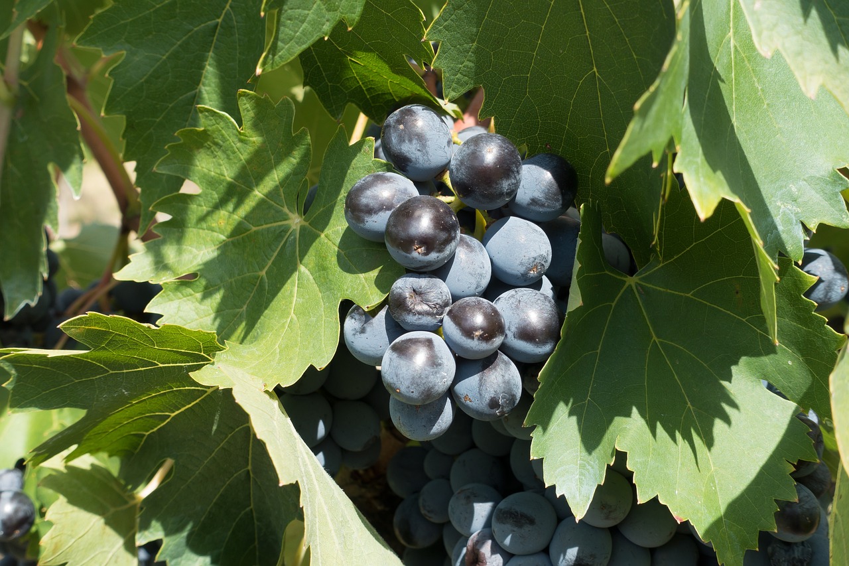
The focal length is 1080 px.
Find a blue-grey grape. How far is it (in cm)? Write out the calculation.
Location: (417, 142)
Edges: (394, 111), (438, 172)
Size in pixels = sqrt((438 - 394)**2 + (172 - 111)**2) = 75 px
True size ~ 1.6 cm
Distance = focal length * true size / size in pixels = 1080 * 1.6 / 75 = 23.0 cm
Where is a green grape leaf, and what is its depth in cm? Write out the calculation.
Location: (261, 244)
Edges: (244, 91), (279, 381)
Size in pixels = sqrt((279 - 244)**2 + (381 - 91)**2) = 292 px
True size ~ 6.7 cm
Distance = focal length * true size / size in pixels = 1080 * 6.7 / 292 = 24.8 cm
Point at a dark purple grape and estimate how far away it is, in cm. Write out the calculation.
Location: (485, 171)
Edges: (475, 208), (497, 133)
Size in pixels = sqrt((497 - 475)**2 + (208 - 133)**2) = 78 px
True size ~ 1.6 cm
Distance = focal length * true size / size in pixels = 1080 * 1.6 / 78 = 22.2 cm
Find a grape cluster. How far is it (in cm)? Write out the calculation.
Location: (460, 273)
Edges: (440, 436), (473, 127)
Size in pixels = sqrt((473 - 440)**2 + (436 - 127)**2) = 311 px
True size ~ 6.5 cm
Distance = focal length * true size / size in pixels = 1080 * 6.5 / 311 = 22.6 cm
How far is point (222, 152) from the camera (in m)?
0.247
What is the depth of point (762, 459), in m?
0.228
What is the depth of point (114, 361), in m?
0.240
